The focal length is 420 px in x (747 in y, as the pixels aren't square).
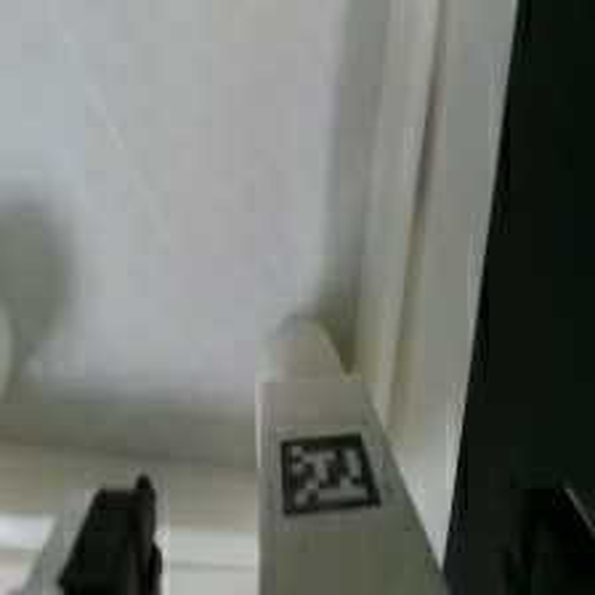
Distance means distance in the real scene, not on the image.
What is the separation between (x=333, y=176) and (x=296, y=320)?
0.032 metres

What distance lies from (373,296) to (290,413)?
47 millimetres

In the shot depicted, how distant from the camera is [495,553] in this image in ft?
0.602

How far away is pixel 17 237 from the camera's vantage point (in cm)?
13.5

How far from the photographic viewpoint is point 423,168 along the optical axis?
0.128 metres

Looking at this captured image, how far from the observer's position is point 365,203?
15.1 centimetres

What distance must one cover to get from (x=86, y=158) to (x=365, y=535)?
11.1cm

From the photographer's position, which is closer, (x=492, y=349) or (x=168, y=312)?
(x=168, y=312)

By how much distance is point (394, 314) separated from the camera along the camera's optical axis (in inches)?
5.24

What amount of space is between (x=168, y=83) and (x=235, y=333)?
2.04 inches

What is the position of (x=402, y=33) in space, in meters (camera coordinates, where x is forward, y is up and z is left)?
(0.139, 0.048, -0.033)

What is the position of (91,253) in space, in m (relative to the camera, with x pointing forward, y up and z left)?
(0.139, 0.007, 0.069)

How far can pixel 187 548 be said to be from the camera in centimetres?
13.0

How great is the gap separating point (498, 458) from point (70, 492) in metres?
0.161

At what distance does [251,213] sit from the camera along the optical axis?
0.146 meters

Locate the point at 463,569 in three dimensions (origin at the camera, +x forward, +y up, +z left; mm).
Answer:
(182, -67, -70)

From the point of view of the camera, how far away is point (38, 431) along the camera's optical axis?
14.3 centimetres

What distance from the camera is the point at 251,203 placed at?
5.71 inches

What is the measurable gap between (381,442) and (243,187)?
0.239ft

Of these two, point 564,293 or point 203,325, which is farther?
point 564,293

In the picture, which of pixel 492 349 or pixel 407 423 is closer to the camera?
pixel 407 423
